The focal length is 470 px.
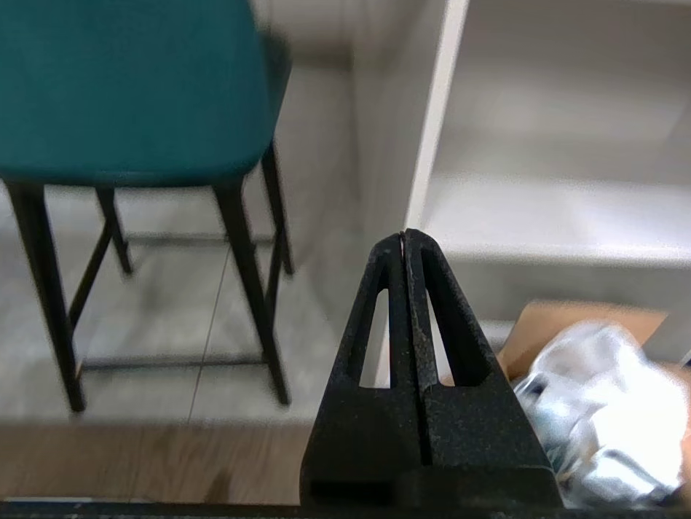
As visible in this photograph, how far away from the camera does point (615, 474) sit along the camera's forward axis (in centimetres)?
64.6

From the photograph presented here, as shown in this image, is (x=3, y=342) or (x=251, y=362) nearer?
(x=251, y=362)

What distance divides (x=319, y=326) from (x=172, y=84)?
74.0 centimetres

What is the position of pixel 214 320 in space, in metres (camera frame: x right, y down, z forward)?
(-0.308, 0.144, 1.130)

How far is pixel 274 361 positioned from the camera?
2.905 feet

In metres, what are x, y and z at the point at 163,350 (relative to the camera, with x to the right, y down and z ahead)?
(-0.402, 0.201, 1.063)

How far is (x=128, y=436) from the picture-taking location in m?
0.915

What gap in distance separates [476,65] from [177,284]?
857 mm

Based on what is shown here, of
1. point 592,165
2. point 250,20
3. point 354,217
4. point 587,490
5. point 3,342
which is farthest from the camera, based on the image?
point 354,217

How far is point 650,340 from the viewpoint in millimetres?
953

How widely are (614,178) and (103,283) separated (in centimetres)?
116.0

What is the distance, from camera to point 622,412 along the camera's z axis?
70.5 centimetres

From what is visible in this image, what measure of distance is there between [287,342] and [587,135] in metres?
0.773

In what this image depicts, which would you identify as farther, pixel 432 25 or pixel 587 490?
pixel 587 490

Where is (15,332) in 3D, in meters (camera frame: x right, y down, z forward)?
(-0.732, 0.161, 1.077)

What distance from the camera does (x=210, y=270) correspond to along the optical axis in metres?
1.250

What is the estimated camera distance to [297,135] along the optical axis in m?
1.770

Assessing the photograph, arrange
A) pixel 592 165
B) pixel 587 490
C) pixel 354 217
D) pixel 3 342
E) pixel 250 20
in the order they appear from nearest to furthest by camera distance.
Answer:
pixel 250 20 < pixel 587 490 < pixel 592 165 < pixel 3 342 < pixel 354 217

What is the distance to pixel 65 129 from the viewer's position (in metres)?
0.516

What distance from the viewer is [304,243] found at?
1342 mm

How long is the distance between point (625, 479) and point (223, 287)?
3.062 feet

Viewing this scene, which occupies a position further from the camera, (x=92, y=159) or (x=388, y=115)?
(x=388, y=115)

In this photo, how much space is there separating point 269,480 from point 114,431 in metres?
0.317
